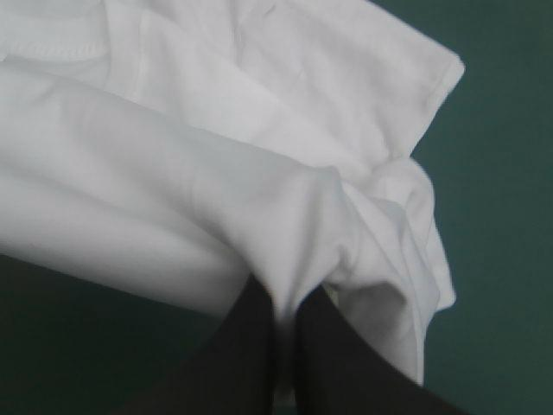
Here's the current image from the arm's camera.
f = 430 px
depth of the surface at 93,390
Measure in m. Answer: Approximately 0.251 meters.
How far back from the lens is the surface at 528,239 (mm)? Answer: Approximately 238 millimeters.
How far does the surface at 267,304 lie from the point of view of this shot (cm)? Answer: Approximately 9.6 centimeters.
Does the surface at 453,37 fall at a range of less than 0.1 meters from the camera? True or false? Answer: False.
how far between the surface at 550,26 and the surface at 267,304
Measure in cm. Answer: Approximately 24.5 centimeters.
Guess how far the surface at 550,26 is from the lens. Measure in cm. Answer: Approximately 24.3 centimeters.
